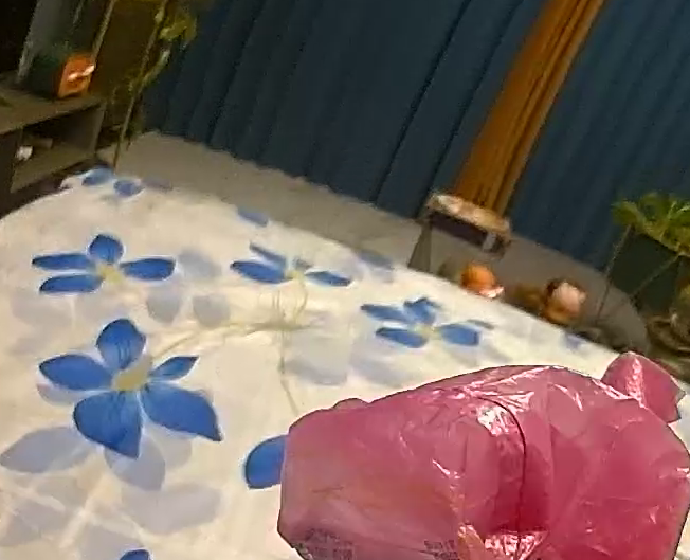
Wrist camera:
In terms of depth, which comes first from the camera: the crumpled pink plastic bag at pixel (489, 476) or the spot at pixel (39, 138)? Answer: The crumpled pink plastic bag at pixel (489, 476)
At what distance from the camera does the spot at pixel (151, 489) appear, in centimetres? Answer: ~26.1 centimetres
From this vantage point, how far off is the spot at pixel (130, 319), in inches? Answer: ~15.0 inches
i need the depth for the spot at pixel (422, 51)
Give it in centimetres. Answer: ~308.3 centimetres
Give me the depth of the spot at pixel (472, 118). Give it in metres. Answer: ~3.154 metres
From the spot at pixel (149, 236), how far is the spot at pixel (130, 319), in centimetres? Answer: ~13.3 centimetres
